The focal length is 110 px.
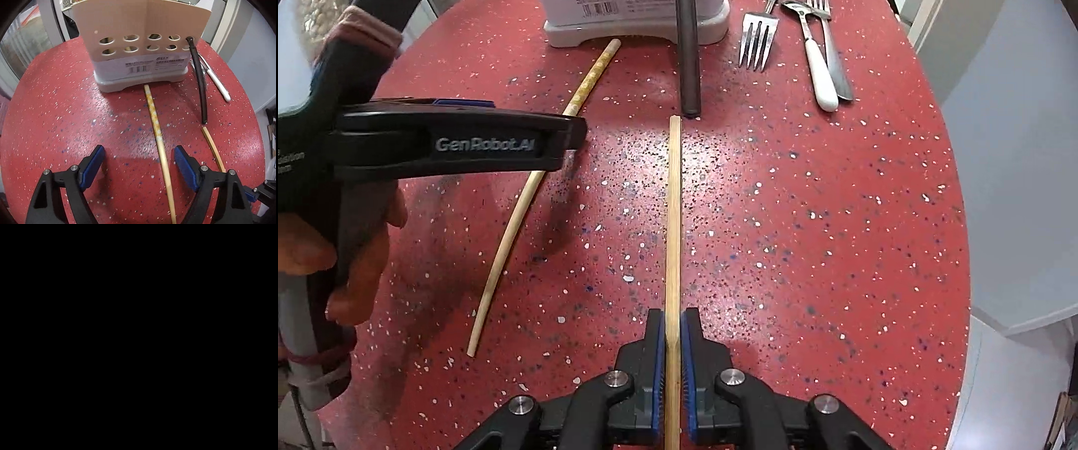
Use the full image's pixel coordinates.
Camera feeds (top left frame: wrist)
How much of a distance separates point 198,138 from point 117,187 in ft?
0.399

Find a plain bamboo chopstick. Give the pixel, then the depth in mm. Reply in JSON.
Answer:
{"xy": [212, 146], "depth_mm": 121}

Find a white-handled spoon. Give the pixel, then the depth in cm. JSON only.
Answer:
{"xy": [219, 83], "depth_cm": 16.5}

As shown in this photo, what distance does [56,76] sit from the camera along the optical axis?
179mm

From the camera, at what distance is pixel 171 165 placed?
0.374ft

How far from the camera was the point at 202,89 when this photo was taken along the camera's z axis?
0.123 meters

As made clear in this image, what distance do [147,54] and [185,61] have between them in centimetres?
6.7

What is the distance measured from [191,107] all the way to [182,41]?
0.097 metres

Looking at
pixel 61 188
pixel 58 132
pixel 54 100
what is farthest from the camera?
pixel 54 100

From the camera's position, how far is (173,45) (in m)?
0.110

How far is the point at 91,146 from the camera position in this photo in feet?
0.399

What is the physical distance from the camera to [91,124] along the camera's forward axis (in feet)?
0.439

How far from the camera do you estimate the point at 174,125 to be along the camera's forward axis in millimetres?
136

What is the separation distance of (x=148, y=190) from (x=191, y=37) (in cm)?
19.6

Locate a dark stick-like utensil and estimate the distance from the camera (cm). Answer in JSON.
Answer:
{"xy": [201, 83], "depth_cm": 12.0}

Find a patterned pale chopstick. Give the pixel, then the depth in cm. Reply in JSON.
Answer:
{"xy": [155, 120], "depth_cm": 13.1}

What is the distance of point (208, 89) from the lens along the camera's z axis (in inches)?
6.58

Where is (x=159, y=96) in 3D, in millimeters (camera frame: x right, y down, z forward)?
(30, -31, 154)

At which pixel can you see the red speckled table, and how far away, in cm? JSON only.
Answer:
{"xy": [60, 112], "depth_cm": 14.0}

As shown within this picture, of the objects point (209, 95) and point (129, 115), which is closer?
point (129, 115)

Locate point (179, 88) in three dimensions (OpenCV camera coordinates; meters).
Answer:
(0.066, -0.048, 0.163)

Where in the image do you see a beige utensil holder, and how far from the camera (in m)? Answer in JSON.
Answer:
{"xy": [138, 51], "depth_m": 0.108}
